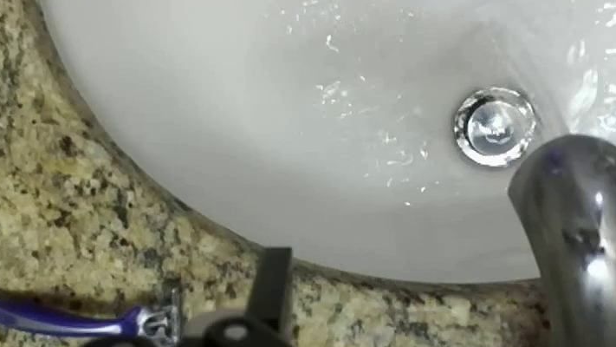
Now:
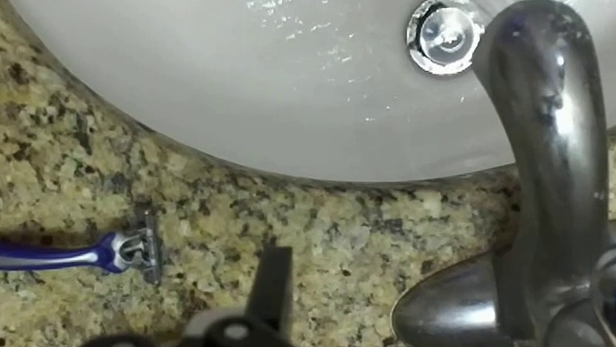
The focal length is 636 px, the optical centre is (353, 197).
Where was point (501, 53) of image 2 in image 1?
[538, 182]
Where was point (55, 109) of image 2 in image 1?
[98, 182]
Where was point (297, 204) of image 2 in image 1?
[323, 296]
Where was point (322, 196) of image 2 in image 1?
[349, 291]
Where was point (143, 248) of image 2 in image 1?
[166, 324]
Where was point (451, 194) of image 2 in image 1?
[481, 304]
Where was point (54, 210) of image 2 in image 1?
[86, 277]
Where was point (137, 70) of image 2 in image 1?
[181, 150]
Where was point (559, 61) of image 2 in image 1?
[598, 199]
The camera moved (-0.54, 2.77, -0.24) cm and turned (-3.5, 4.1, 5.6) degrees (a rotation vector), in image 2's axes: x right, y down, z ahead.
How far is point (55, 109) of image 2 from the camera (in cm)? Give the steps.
Same point in image 1: (98, 182)
Lens distortion: small
Corrected for the turn = (98, 182) rotated by (3.5, -4.1, -5.6) degrees = (41, 170)
Parallax in y = 170 - 109 = 61 px
Pixels from centre = 170 - 197 = -27 px
Depth = (focal length * move down - pixels from centre * move ahead) / parallax = (636 * 2.77 - (-27) * (-0.24)) / 61 = (1761.72 - 6.48) / 61 = 1755.24 / 61 = 28.8 cm
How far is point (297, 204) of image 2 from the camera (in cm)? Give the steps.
Same point in image 1: (323, 296)
Lens distortion: small
Corrected for the turn = (323, 296) rotated by (3.5, -4.1, -5.6) degrees = (286, 262)
Parallax in y = 262 - 204 = 58 px
Pixels from centre = 262 - 197 = 65 px
Depth = (focal length * move down - pixels from centre * move ahead) / parallax = (636 * 2.77 - 65 * (-0.24)) / 58 = (1761.72 - (-15.6)) / 58 = 1777.32 / 58 = 30.6 cm
